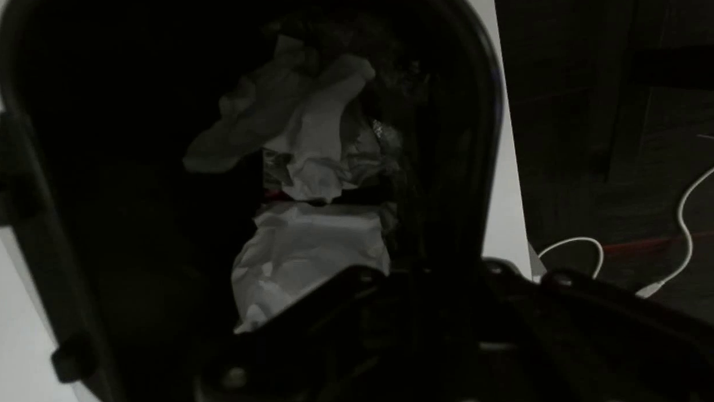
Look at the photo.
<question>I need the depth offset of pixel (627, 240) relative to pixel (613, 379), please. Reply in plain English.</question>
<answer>Relative to pixel (613, 379), pixel (627, 240) is further back by 118.7 cm.</answer>
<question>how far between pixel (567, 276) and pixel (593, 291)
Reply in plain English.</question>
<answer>The distance of pixel (567, 276) from pixel (593, 291) is about 0.8 cm.</answer>
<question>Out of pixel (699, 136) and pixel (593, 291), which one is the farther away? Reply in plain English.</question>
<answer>Depth comparison of pixel (699, 136) and pixel (593, 291): the farther is pixel (699, 136).</answer>
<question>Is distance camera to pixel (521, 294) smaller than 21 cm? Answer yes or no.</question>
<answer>Yes</answer>
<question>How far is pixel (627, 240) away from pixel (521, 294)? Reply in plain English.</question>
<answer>The segment joining pixel (627, 240) and pixel (521, 294) has a length of 138.8 cm.</answer>
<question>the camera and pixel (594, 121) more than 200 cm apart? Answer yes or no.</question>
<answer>No</answer>
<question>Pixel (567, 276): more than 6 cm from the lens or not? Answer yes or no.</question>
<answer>Yes</answer>
